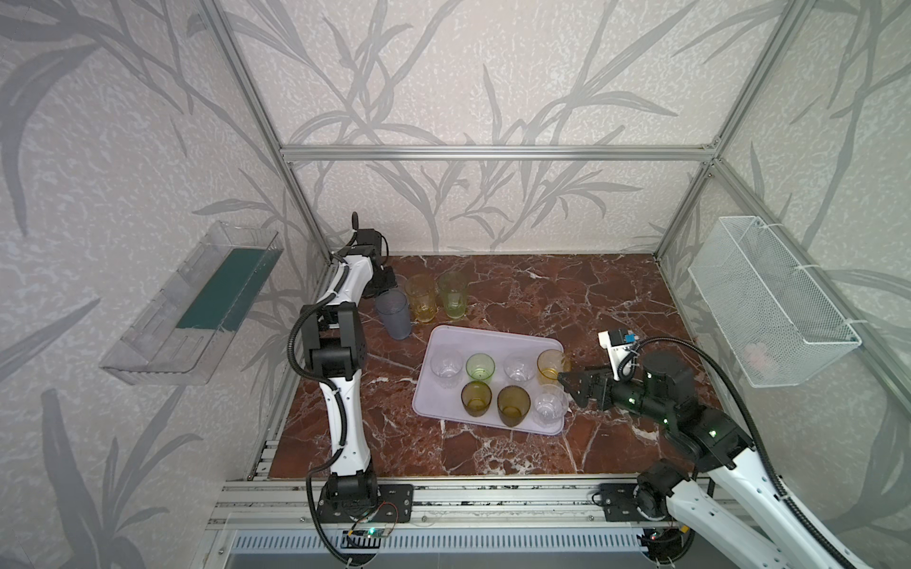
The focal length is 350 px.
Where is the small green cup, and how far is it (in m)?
(479, 366), 0.930 m
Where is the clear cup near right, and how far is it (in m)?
(519, 369), 0.955 m
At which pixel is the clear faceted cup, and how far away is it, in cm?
(447, 362), 89.8 cm
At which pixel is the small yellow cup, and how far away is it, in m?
(548, 367), 0.929 m
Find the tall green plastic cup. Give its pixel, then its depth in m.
(454, 294), 1.000 m
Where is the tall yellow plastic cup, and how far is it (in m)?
(424, 299), 0.998 m
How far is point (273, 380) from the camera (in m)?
0.967
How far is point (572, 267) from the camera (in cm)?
121.3
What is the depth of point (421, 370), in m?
0.943
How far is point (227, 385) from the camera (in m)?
0.799
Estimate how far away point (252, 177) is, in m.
0.888
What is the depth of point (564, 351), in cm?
98.1
